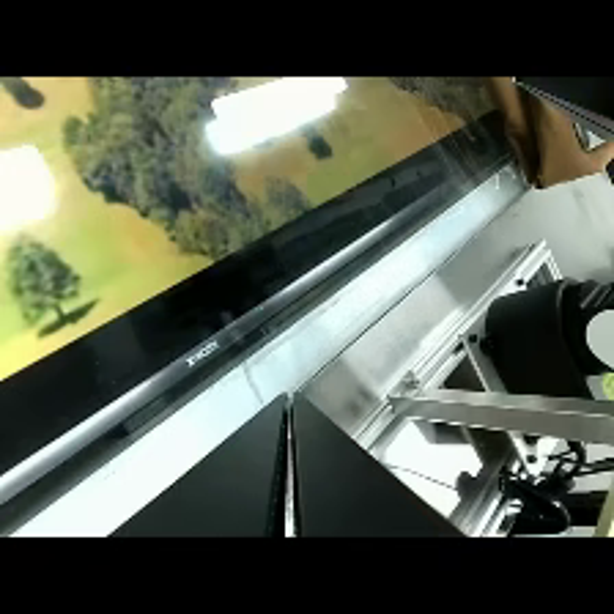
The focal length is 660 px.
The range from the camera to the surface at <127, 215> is 40.6 cm.
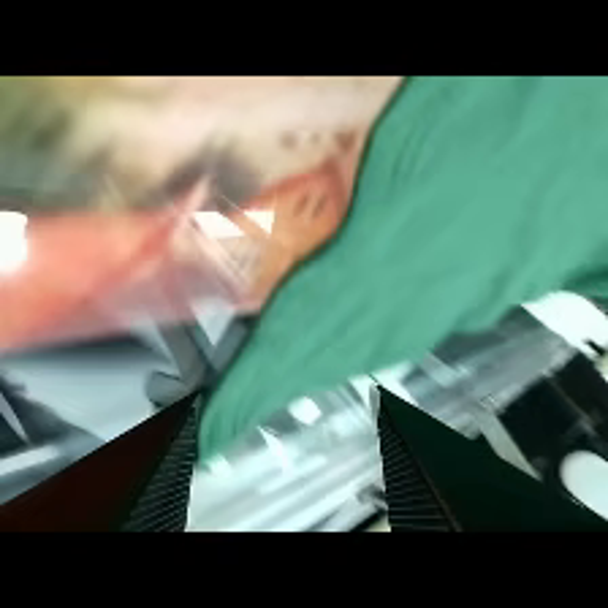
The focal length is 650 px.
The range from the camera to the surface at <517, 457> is 60.0 cm.
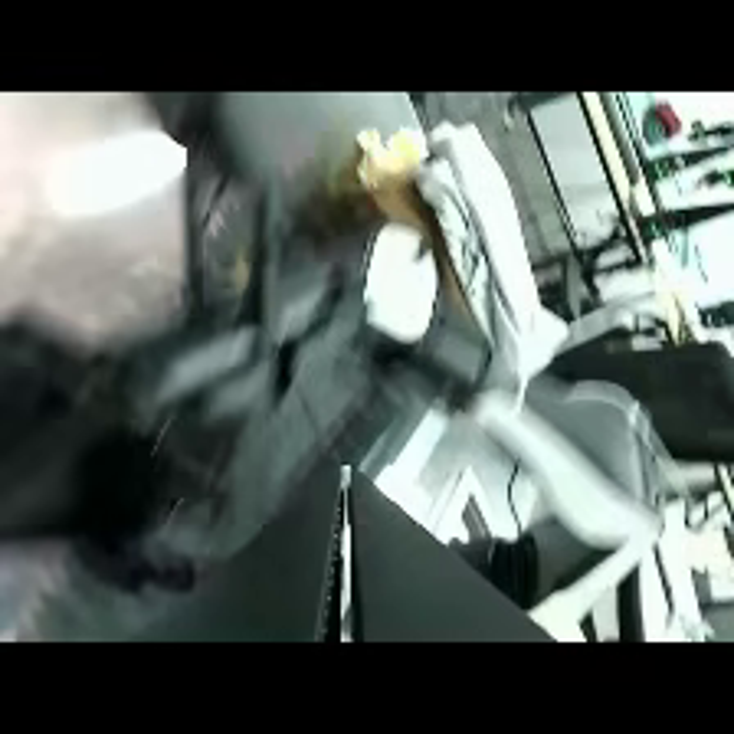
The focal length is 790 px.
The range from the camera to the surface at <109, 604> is 53.3 cm.
